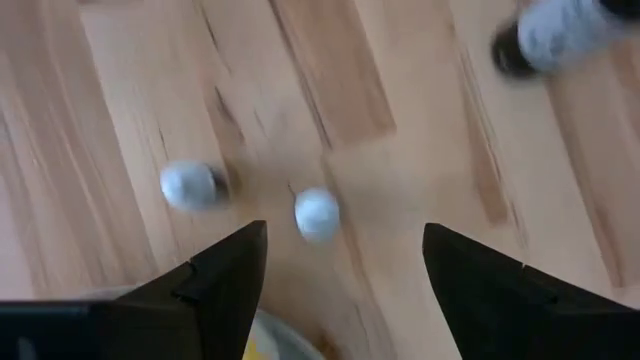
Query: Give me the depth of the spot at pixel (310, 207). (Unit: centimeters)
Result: 11.9 cm
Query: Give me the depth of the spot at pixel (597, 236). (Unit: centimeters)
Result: 17.4 cm
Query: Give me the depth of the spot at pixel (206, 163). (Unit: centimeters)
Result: 15.6 cm
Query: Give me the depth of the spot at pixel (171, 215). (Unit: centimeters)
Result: 15.3 cm
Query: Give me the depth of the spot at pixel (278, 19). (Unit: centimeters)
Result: 16.3 cm
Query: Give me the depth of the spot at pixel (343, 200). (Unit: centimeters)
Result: 16.2 cm
